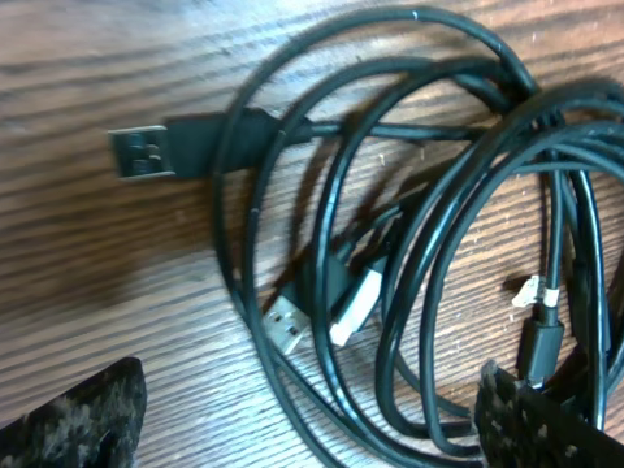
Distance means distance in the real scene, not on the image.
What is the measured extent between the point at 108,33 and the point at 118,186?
0.119 ft

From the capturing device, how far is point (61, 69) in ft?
0.325

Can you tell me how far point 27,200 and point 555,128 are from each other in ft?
0.443

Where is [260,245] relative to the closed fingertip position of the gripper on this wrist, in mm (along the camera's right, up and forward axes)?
(-15, 31, 26)

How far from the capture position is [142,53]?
102 millimetres

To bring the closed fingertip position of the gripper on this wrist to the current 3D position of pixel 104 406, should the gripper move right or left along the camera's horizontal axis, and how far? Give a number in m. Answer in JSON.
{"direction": "left", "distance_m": 0.039}

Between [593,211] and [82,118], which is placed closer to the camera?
[82,118]

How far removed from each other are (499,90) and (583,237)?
0.192ft

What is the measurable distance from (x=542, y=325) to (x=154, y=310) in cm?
12.8

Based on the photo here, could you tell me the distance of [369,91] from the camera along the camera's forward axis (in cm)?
11.7

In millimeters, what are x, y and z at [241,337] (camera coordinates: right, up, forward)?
(-21, -31, 126)

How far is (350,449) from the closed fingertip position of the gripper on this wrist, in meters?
0.066

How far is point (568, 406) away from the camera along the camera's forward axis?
15.5cm

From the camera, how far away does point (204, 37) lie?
0.343 feet

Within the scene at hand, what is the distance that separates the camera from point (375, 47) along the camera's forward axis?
4.52 inches

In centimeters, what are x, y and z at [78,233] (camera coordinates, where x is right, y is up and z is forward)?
(-6.0, 0.0, 10.8)

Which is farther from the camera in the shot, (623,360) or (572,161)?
(623,360)

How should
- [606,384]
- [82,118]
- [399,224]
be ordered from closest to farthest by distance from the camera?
[82,118] → [399,224] → [606,384]

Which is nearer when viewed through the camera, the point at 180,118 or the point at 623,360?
the point at 180,118

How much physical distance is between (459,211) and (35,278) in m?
0.110

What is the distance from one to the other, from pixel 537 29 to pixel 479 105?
0.029m

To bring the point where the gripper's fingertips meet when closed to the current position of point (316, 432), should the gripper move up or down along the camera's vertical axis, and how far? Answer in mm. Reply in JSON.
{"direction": "down", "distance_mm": 32}

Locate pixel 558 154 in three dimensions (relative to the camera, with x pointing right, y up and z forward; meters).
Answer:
(0.075, 0.024, 0.126)

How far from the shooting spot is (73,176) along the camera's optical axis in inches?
4.14

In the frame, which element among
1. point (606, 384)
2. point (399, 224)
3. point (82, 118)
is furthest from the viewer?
point (606, 384)

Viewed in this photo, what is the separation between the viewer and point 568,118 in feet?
0.437

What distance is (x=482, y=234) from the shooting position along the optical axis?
0.451ft
